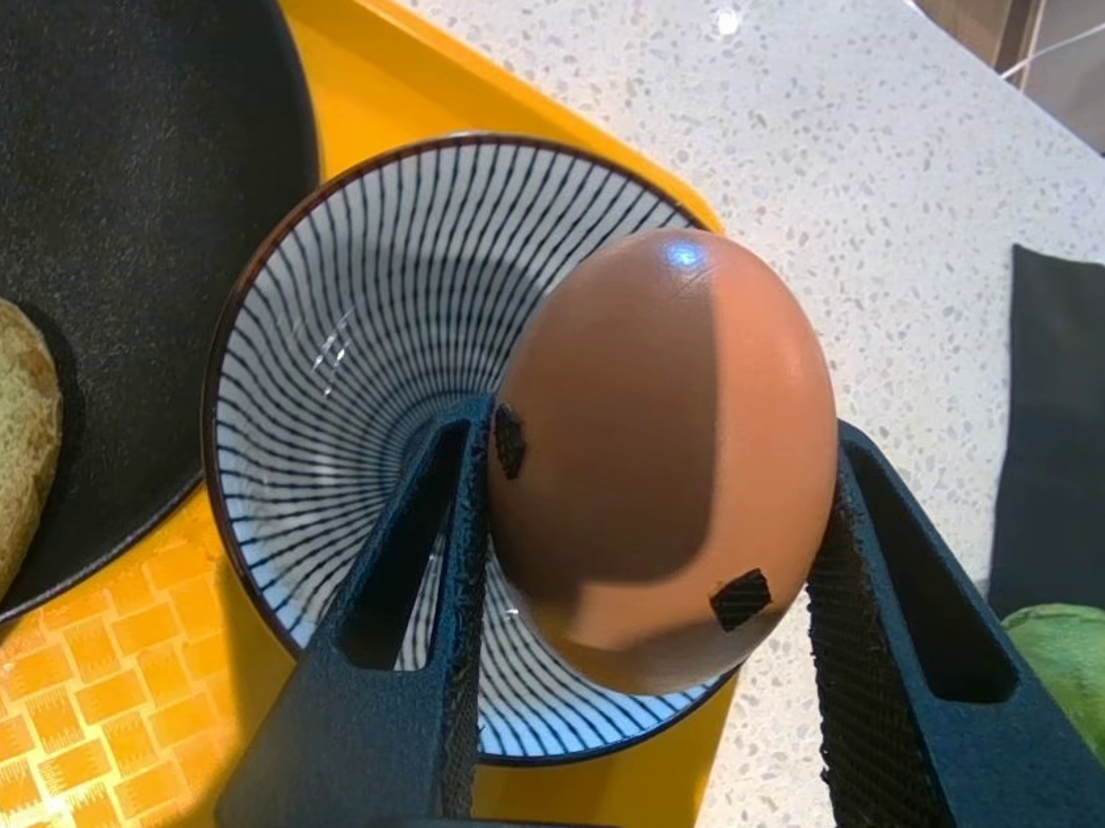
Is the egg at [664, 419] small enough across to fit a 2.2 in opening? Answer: yes
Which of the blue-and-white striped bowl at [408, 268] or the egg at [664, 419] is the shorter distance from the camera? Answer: the egg
